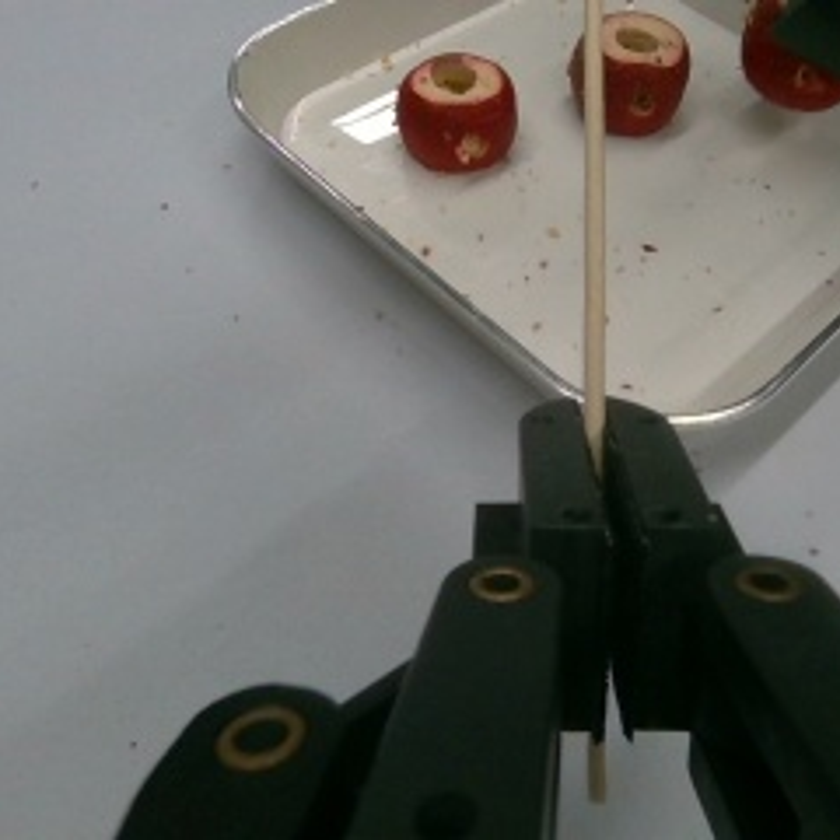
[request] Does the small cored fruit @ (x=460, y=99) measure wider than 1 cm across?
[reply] yes
